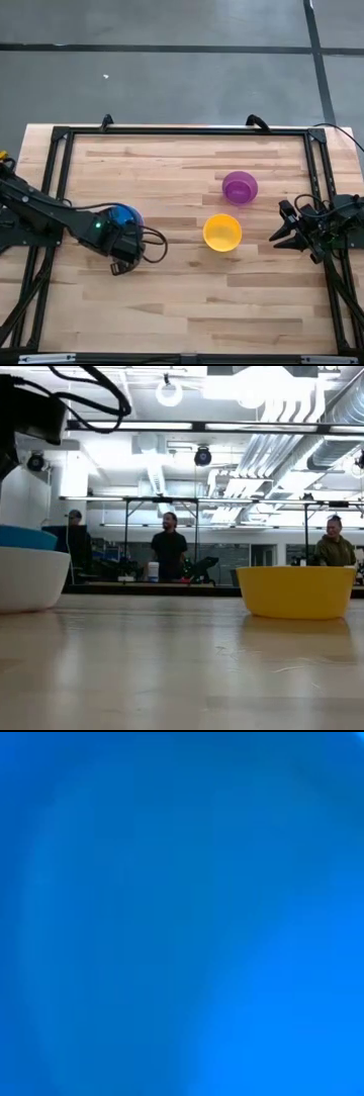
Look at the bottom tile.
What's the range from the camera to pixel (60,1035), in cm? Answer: 16.2 centimetres
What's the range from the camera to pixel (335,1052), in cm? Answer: 14.2 centimetres
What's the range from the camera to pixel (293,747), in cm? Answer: 13.2 centimetres
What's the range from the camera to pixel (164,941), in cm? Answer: 15.2 centimetres
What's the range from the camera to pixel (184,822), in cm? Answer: 14.6 centimetres
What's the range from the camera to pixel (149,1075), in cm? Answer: 15.7 centimetres
